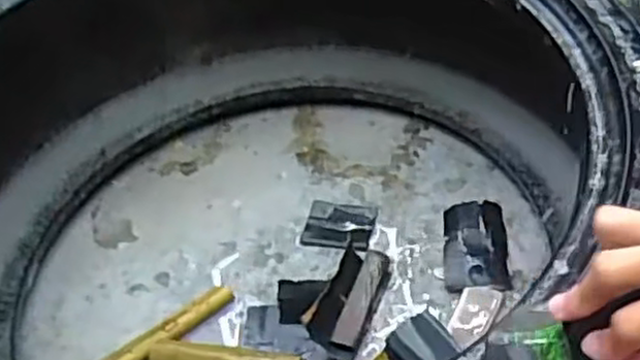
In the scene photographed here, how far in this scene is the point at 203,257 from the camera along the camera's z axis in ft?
2.639

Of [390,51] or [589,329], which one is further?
[390,51]

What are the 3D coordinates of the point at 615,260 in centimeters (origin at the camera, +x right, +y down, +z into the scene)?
(13.2, 3.5, 31.3)

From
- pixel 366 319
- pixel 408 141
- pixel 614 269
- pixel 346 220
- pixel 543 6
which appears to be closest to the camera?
pixel 614 269

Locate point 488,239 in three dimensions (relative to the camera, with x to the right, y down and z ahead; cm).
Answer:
(17.5, 6.2, 75.3)

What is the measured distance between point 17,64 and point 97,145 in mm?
125

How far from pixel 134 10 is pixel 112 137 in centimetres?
14.1

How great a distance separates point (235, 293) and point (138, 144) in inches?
8.73

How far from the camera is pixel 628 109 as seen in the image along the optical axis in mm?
528

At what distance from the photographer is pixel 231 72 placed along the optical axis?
950 mm

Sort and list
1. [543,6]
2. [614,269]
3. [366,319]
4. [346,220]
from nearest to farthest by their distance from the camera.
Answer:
[614,269] < [543,6] < [366,319] < [346,220]

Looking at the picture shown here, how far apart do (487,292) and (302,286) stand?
17.9 cm

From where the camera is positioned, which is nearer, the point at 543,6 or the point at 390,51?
the point at 543,6

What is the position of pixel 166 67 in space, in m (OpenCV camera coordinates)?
(-0.177, -0.133, 0.972)

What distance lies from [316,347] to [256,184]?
23.2 cm

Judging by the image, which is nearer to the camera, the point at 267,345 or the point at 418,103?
the point at 267,345

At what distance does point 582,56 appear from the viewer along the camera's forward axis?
0.585 meters

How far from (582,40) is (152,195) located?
1.644ft

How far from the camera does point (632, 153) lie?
1.635 ft

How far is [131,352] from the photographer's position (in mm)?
723

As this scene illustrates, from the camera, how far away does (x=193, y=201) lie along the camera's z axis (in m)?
0.858

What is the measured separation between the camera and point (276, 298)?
76.4cm

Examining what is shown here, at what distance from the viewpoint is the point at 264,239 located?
0.811 m
